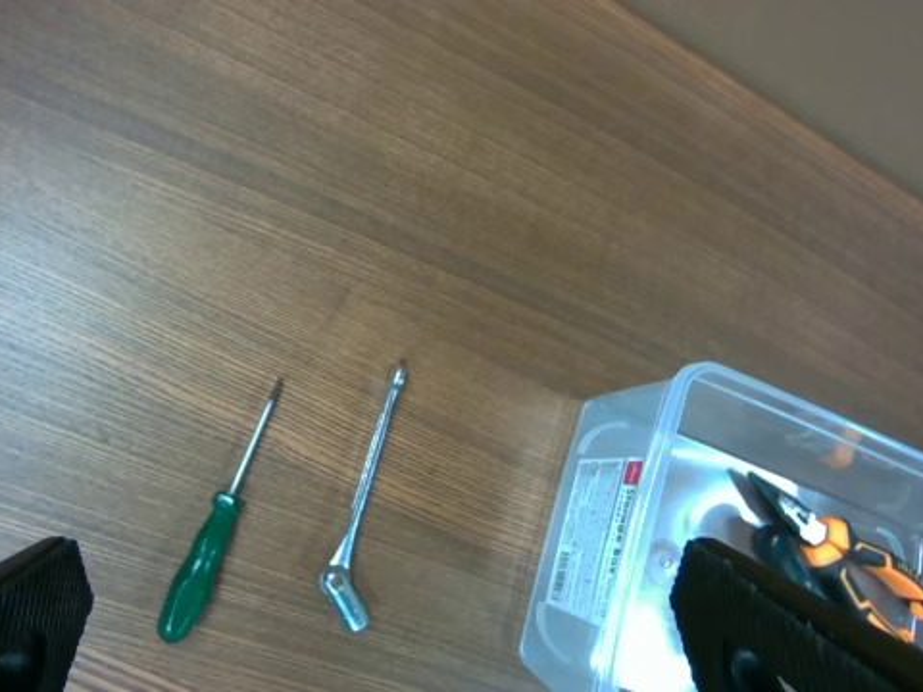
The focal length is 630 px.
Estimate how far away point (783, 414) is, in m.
0.311
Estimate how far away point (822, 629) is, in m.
0.066
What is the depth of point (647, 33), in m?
0.449
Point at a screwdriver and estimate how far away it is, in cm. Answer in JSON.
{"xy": [189, 593], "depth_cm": 30.4}
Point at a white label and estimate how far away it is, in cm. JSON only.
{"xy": [608, 477], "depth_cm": 31.8}
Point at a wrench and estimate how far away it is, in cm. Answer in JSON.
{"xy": [335, 583], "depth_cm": 32.5}
